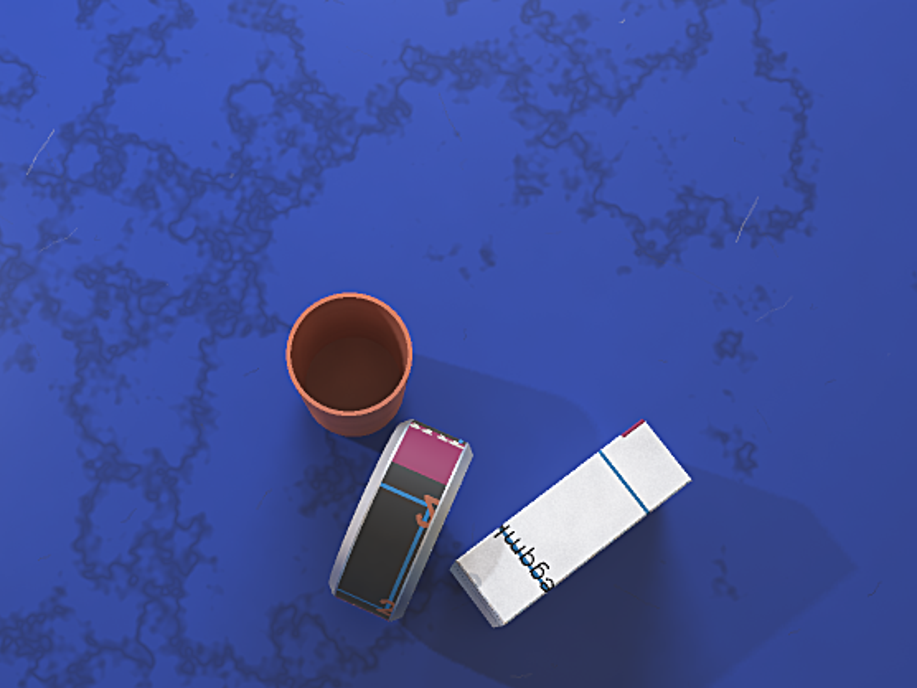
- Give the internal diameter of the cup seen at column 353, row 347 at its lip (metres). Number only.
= 0.050
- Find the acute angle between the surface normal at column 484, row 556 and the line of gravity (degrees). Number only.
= 0
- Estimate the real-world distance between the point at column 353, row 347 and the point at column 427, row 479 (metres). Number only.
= 0.109
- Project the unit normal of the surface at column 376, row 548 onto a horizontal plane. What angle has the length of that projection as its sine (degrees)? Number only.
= 26
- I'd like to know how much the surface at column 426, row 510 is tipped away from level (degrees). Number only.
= 5
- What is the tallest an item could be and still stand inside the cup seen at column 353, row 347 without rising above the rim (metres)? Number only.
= 0.065
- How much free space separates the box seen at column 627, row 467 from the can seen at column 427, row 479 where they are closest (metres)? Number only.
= 0.011
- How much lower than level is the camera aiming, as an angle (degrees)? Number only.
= 77
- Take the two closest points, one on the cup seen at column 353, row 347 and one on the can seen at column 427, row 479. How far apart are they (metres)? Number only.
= 0.008
